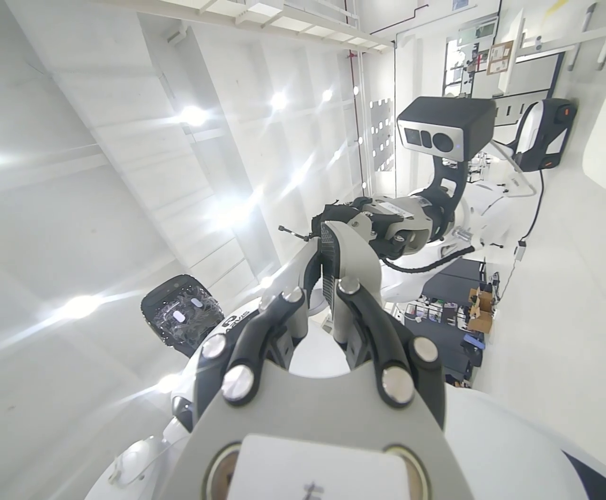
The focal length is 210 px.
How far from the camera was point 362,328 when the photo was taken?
7.7cm

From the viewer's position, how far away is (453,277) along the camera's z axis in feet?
15.508

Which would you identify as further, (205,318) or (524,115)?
(524,115)

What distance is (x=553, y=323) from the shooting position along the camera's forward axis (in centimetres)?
188.0

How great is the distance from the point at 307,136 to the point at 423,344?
263.93 inches

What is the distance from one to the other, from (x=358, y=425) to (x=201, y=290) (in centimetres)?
71.5

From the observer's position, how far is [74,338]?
3.189m

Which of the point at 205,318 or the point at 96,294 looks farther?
the point at 96,294

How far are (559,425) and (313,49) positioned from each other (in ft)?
26.633

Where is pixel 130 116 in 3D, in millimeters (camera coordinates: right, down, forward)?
(-2912, -1800, 3234)

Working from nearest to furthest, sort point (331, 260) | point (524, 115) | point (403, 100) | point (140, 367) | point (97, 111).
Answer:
point (331, 260)
point (524, 115)
point (97, 111)
point (140, 367)
point (403, 100)

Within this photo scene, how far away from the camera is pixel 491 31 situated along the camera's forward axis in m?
4.951

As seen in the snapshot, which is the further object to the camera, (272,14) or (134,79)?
(272,14)

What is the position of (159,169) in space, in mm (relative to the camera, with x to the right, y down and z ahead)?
(-2735, -1087, 3572)

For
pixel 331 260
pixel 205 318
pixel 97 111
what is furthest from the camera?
pixel 97 111

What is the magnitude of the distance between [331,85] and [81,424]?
30.487ft

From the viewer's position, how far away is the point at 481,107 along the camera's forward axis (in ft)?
0.531

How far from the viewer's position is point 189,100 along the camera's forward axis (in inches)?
159.69

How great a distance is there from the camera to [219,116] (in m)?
4.386

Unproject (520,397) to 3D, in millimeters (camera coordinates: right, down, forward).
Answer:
(2110, 1737, 2231)

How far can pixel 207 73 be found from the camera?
403.9 cm

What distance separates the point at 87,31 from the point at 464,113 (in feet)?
16.231

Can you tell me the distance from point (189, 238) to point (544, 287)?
5172 mm
